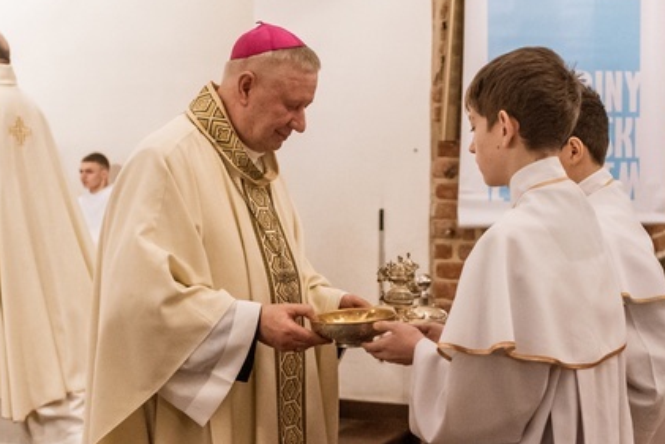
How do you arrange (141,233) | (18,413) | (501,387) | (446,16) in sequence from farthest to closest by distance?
(446,16)
(18,413)
(141,233)
(501,387)

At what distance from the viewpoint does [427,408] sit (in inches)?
82.9

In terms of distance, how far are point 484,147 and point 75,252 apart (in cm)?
301

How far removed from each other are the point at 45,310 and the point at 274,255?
2.20 meters

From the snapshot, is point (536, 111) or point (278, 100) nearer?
point (536, 111)

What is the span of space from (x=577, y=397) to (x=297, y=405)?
2.88ft

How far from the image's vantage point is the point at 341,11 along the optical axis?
585cm

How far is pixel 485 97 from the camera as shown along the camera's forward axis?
213cm

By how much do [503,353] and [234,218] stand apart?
2.92ft

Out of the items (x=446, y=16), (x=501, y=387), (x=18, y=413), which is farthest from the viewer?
(x=446, y=16)

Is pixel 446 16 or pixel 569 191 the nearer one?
pixel 569 191

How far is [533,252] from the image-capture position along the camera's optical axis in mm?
2026

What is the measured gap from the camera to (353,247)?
5897mm

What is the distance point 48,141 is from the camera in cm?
485

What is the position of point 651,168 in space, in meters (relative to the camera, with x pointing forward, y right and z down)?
(5.39, 1.66, -0.28)

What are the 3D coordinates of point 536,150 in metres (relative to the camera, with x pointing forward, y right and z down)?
(2.12, 0.41, -0.14)

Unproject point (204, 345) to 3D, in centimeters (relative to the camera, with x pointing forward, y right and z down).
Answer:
(236, -29, 28)

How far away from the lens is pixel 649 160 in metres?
5.38

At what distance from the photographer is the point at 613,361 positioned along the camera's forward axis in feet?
7.17

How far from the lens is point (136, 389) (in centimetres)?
236

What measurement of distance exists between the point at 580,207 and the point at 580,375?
13.3 inches

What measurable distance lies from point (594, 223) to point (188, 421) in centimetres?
105
